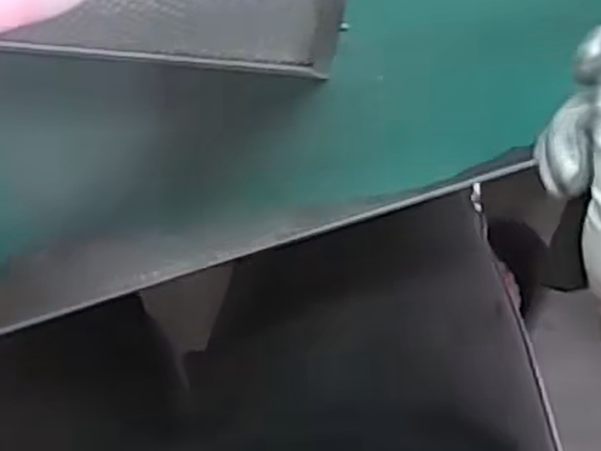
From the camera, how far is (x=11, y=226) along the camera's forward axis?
0.547 m

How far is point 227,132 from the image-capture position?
0.556 meters

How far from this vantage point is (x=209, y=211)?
0.565 metres

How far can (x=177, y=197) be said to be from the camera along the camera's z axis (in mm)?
557

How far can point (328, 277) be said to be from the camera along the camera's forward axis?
71.0cm

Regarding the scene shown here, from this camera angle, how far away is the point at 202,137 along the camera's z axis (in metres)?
0.554

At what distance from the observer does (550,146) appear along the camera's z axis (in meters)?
0.384
